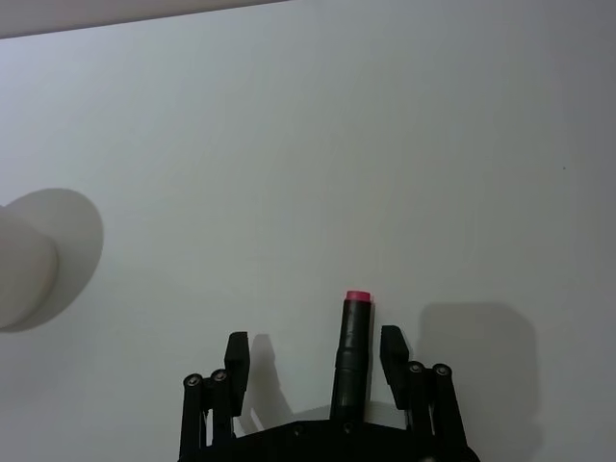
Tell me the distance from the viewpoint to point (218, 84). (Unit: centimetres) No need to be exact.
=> 28
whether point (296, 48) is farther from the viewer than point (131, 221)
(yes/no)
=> Yes
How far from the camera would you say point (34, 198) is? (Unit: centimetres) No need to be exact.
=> 26
